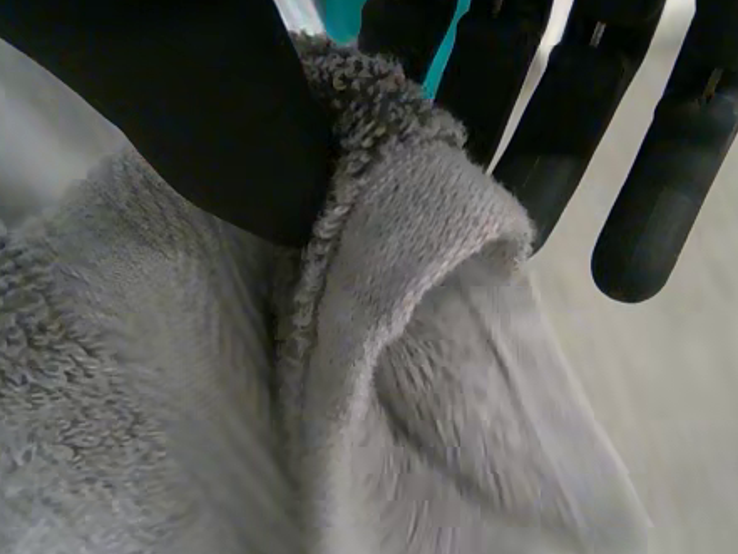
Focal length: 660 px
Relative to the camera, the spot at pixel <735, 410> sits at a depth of 0.57 m.
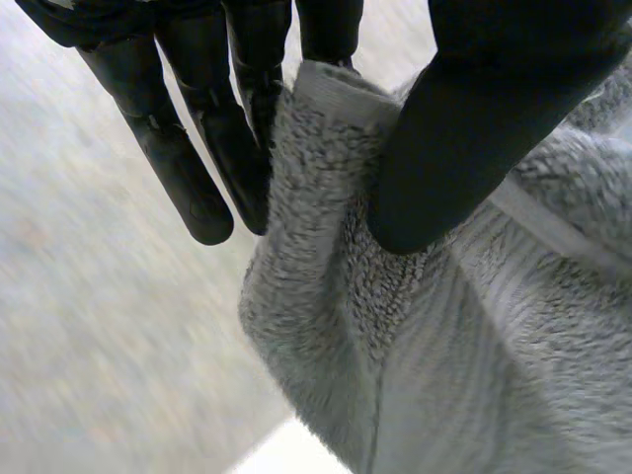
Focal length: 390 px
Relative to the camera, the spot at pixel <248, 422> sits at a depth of 0.54 m.
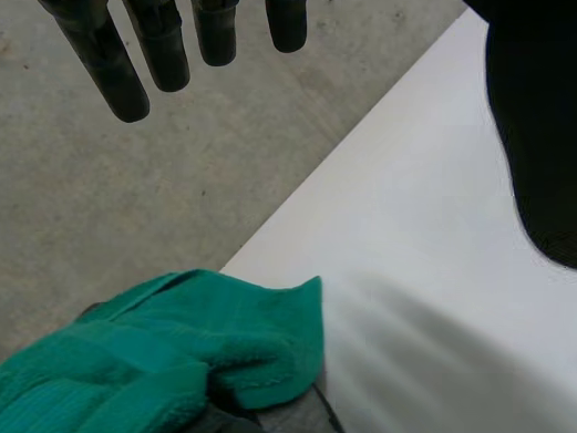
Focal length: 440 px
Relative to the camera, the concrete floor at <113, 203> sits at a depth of 0.61 m.
